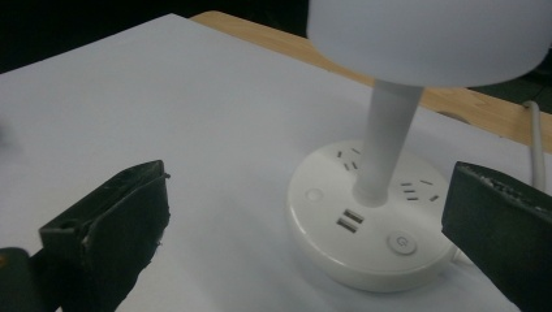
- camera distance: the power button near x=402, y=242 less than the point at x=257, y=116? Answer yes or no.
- Yes.
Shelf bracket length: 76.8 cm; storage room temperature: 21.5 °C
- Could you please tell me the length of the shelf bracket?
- 76.8 cm
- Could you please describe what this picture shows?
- A white lamp with sockets and USB ports in its round base stands on a white surface, with dark gripper fingers on either side of the view.
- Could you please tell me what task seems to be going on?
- Possibly reaching towards the lamp
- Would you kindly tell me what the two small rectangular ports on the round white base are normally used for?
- They are USB ports, normally used for charging or powering devices.
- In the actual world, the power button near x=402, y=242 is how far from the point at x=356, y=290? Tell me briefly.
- ~45 mm
